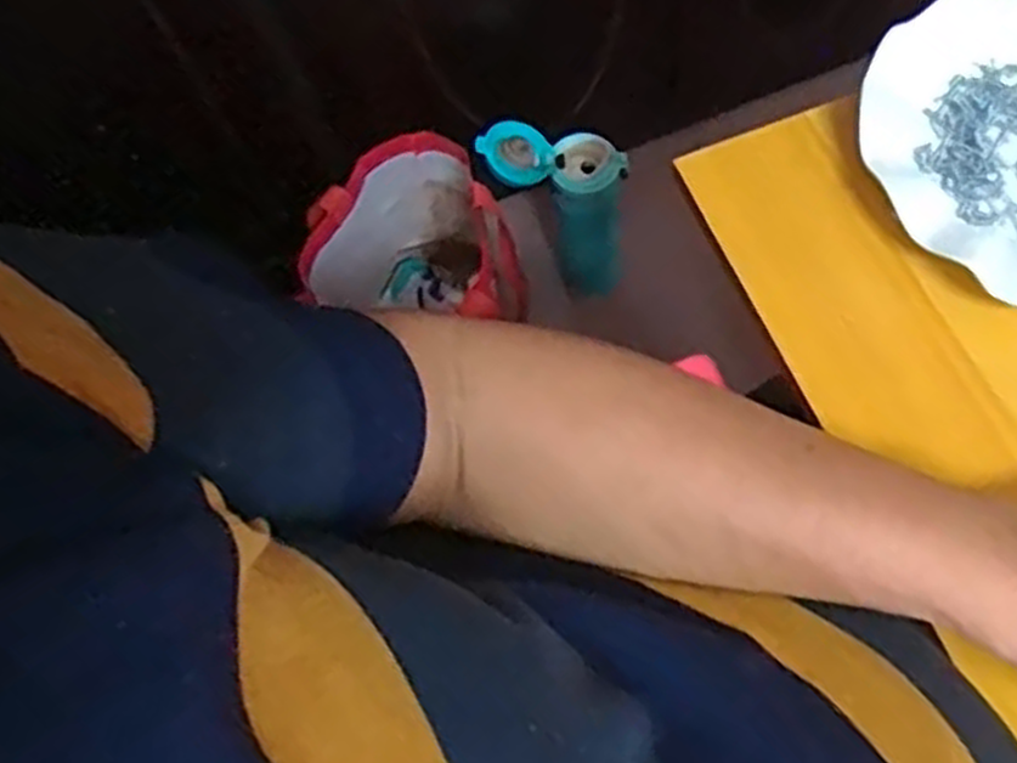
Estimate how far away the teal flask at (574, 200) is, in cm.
90.5
